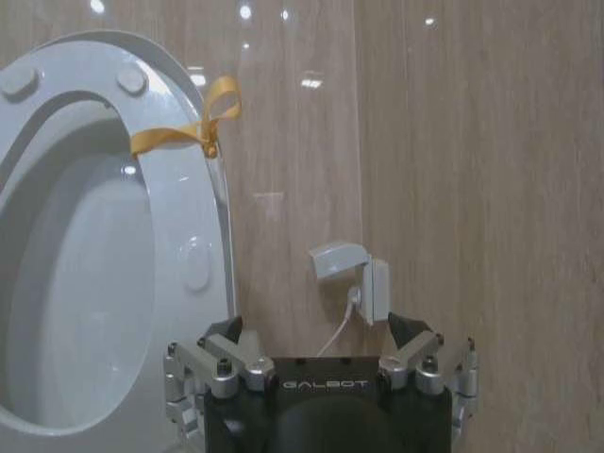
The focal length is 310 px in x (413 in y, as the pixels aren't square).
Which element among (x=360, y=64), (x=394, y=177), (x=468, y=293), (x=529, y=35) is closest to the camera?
(x=529, y=35)

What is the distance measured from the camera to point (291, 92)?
0.741m

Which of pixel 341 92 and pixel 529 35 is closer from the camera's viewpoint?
pixel 529 35

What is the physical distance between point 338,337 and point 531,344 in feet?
1.503

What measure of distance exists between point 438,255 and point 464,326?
0.083 m

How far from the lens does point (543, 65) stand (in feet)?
0.893

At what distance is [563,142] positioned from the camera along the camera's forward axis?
255 mm

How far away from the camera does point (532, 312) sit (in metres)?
0.291

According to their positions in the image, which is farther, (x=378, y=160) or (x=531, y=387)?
(x=378, y=160)

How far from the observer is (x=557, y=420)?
0.889ft

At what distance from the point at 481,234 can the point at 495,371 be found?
0.382 feet

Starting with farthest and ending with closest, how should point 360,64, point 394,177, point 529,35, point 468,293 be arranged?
point 360,64 → point 394,177 → point 468,293 → point 529,35

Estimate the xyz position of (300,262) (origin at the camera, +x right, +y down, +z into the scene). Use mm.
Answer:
(-10, 56, 722)

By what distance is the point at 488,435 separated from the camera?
0.358 metres

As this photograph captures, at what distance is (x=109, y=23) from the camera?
0.697 meters

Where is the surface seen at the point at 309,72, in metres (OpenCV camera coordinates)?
(0.010, -0.293, 0.750)

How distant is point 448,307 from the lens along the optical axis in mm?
425

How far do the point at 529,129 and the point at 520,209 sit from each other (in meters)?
0.058

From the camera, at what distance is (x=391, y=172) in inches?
23.14

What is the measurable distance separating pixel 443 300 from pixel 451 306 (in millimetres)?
20

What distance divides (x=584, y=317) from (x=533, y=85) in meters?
0.158

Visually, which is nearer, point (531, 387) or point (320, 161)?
point (531, 387)

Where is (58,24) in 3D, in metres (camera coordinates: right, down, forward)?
(-0.551, -0.348, 0.681)
